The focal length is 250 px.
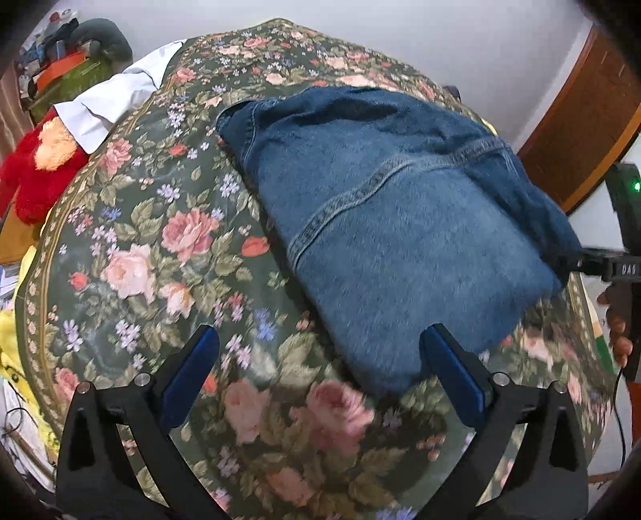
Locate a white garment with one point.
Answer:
[116,100]

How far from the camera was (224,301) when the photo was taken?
20.9 centimetres

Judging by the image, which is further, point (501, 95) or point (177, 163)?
point (501, 95)

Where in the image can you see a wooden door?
(581, 128)

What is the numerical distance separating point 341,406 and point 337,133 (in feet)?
0.70

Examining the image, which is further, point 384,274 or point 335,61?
point 335,61

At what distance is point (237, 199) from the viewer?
25.6 cm

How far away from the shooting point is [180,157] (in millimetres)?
253

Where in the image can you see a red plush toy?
[36,172]

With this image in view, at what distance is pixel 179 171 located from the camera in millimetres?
250

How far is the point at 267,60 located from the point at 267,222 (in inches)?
17.05

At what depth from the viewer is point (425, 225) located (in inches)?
5.62

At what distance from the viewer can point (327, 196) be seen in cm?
17.0

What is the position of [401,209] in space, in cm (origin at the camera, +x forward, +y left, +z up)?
(15.0, -5.1, 3.1)

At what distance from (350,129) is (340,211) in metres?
0.09

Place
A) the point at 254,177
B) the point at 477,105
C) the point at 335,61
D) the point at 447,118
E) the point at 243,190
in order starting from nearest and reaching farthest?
the point at 447,118 → the point at 254,177 → the point at 243,190 → the point at 335,61 → the point at 477,105

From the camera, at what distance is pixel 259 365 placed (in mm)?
177

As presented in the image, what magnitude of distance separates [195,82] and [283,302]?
0.45 meters

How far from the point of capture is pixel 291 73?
422 mm

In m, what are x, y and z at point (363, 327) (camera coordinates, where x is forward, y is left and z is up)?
(0.143, -0.025, -0.042)
